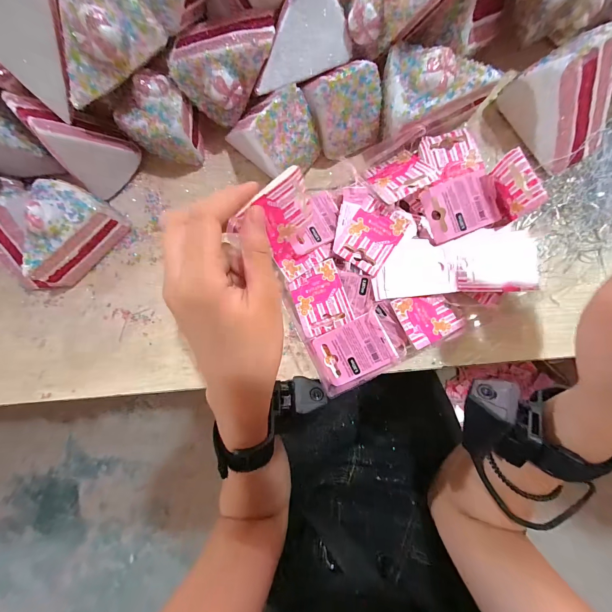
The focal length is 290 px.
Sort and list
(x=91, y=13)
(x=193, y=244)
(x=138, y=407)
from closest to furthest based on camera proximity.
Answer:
1. (x=193, y=244)
2. (x=91, y=13)
3. (x=138, y=407)

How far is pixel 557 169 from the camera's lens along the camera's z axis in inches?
9.87

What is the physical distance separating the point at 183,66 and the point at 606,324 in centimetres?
33.0

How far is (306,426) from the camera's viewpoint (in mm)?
347

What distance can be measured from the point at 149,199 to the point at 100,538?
4.145 feet

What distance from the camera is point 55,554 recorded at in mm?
1045

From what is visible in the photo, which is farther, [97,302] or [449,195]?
[97,302]

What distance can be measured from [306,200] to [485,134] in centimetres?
20.8

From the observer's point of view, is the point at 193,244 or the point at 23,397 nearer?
the point at 193,244

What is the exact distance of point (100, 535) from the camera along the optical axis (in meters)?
0.990

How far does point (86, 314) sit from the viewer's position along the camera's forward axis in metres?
0.289

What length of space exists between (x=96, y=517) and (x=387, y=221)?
1372 mm

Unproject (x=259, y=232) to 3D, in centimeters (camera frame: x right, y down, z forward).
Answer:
(-2.9, -4.6, 18.0)

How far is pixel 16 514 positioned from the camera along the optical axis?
1076 mm

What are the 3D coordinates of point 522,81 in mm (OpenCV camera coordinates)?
(174, -181, 233)

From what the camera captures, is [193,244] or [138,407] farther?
[138,407]

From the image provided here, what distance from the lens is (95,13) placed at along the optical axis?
0.628ft

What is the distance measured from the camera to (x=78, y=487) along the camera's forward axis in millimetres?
1040

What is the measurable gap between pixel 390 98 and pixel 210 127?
16.8cm

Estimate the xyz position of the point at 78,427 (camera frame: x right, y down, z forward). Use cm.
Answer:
(-81.7, 43.6, 103.7)

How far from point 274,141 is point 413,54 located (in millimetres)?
128

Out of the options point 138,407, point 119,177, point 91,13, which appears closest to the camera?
point 91,13

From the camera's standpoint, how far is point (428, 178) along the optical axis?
226 mm
